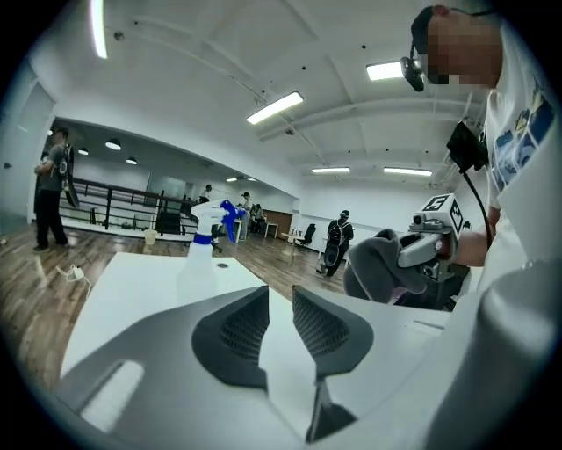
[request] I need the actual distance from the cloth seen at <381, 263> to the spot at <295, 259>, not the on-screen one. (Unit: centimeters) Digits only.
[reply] 356
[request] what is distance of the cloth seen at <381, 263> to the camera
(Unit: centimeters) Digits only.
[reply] 17
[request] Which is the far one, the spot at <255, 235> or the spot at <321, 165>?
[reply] spot at <255, 235>
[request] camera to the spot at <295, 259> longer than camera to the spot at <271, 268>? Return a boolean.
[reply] True
